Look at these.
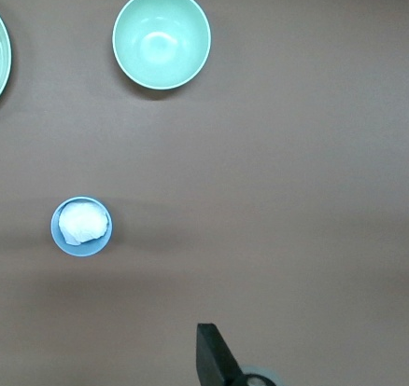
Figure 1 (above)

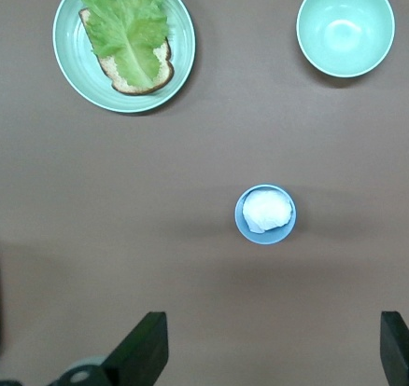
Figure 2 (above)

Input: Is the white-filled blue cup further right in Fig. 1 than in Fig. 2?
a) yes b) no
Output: b
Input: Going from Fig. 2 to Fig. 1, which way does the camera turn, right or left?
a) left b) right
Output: b
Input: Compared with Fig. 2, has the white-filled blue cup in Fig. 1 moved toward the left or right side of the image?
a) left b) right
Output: a
